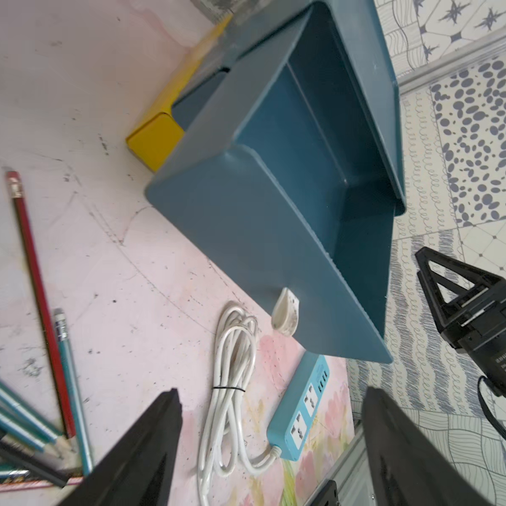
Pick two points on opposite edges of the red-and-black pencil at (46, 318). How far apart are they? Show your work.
Physical size ≈ 19.2 cm
Opposite edges: (12, 171), (73, 435)
Size in pixels = √((73 − 12)² + (435 − 171)²) = 271 px
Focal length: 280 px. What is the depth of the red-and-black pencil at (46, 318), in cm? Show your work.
Distance = focal length × physical size / size in pixels = 280 × 19.2 / 271 = 19.8 cm
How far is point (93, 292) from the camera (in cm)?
24.7
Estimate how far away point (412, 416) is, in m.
0.624
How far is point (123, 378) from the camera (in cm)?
25.4
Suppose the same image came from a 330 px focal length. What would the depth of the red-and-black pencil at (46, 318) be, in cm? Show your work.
Distance = focal length × physical size / size in pixels = 330 × 19.2 / 271 = 23.4 cm
